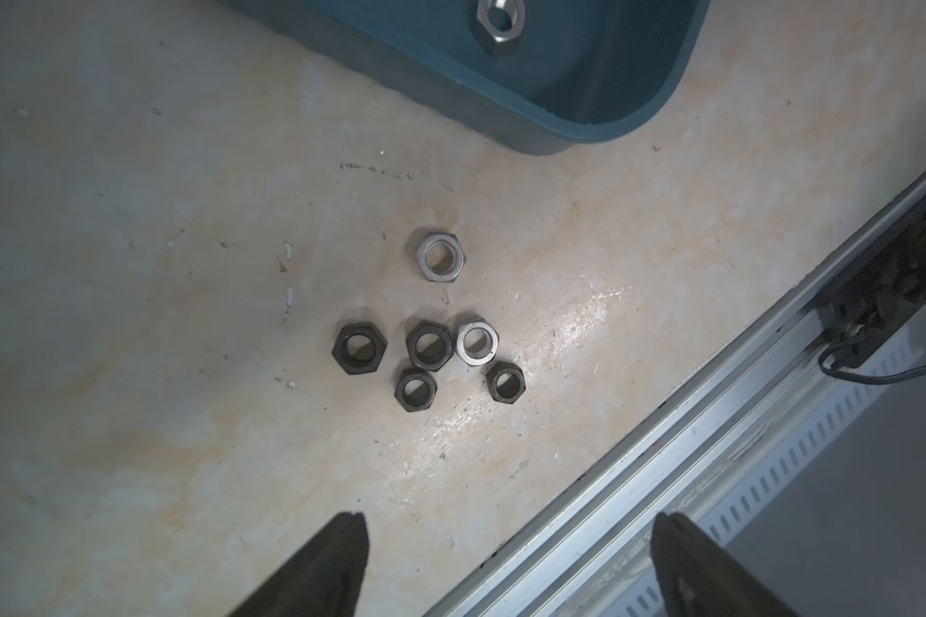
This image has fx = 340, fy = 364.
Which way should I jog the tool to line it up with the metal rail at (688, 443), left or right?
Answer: Right
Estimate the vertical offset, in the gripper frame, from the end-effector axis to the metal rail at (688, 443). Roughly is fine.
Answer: Down 10 cm
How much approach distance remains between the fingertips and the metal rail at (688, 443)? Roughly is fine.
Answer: 13 cm
